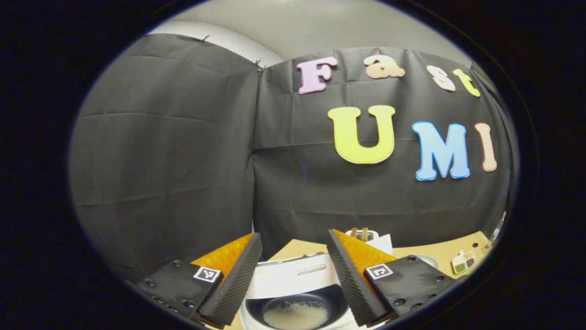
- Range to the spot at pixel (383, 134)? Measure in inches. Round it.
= 24
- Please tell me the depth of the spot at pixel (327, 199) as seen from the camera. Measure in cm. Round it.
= 75
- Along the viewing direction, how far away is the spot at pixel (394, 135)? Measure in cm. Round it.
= 60
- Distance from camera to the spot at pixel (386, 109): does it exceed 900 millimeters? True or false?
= False.
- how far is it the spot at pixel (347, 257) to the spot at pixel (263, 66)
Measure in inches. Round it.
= 65
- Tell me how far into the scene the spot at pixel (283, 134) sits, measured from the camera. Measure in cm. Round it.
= 93
